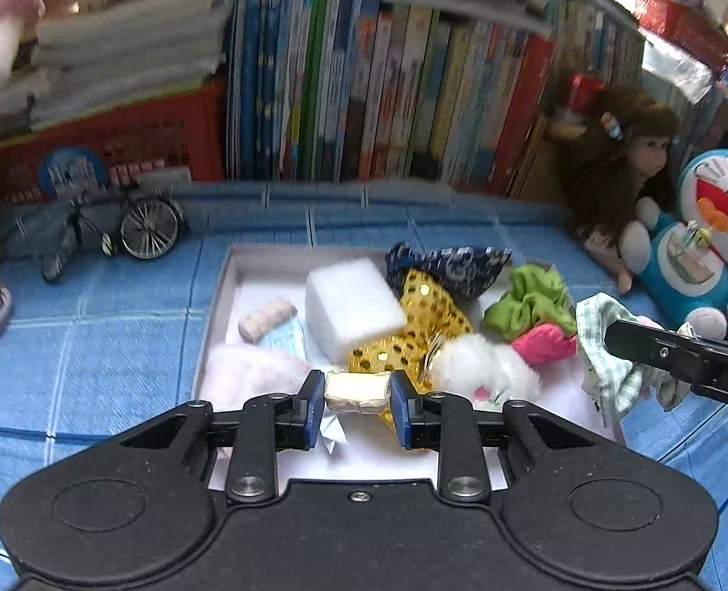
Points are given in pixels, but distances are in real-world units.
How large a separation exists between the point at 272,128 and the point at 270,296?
0.18 meters

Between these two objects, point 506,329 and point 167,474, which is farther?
point 506,329

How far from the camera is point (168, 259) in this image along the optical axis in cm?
31.9

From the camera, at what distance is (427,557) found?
1.74 inches

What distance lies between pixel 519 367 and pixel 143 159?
39.9cm

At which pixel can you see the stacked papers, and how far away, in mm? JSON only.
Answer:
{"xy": [114, 43], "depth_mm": 213}

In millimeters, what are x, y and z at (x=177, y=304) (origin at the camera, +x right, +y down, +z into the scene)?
(-156, 8, 283)

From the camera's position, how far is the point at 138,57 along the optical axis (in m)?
0.23

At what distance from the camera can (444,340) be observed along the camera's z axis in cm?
24.9

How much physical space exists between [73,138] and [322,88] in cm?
27.8

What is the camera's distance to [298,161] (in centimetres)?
40.5

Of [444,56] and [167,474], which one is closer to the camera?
[167,474]

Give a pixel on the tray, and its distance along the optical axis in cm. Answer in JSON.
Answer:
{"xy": [224, 295], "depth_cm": 27.5}

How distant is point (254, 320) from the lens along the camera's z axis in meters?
0.26

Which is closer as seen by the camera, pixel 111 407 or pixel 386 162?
pixel 111 407

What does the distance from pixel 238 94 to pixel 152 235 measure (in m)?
0.17

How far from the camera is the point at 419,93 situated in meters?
0.39

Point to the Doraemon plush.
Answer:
(698,255)

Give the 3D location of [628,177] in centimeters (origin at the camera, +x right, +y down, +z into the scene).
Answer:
(32.7, -14.5, 35.4)

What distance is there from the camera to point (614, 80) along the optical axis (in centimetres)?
39.5
